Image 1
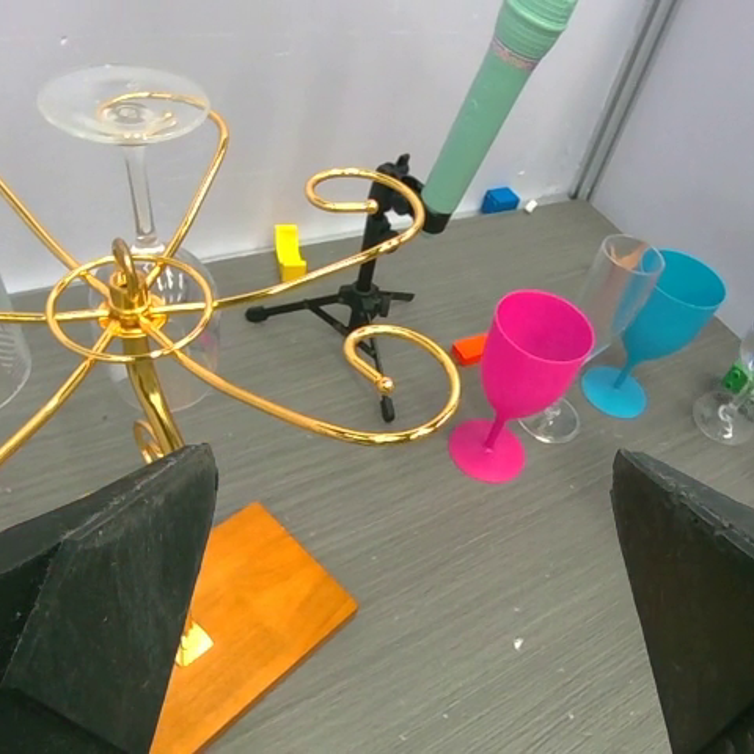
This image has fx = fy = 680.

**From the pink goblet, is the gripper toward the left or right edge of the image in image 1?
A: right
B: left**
B

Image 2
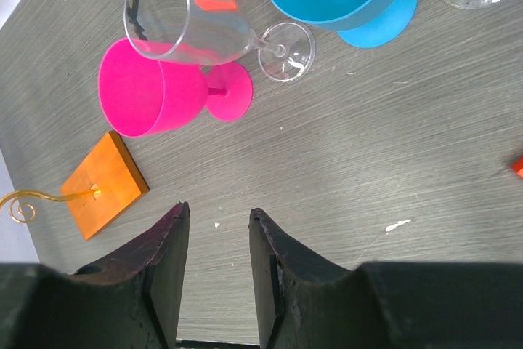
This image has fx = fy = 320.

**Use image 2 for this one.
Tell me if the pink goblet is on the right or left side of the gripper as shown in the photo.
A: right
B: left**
B

